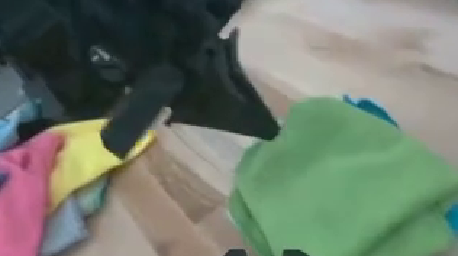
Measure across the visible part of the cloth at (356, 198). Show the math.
Real size ≈ 15.5 cm
Opposite edges: (237, 172), (442, 217)
Size in the image = sqrt((442 - 237)^2 + (217 - 172)^2) = 210 px
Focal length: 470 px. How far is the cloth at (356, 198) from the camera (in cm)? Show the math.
Distance = focal length * real size / size in the image = 470 * 15.5 / 210 = 34.7 cm
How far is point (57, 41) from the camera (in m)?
0.57
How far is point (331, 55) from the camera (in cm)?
51.2
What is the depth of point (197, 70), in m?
0.30
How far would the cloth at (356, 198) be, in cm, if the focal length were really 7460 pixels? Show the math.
Distance = focal length * real size / size in the image = 7460 * 15.5 / 210 = 550.6 cm
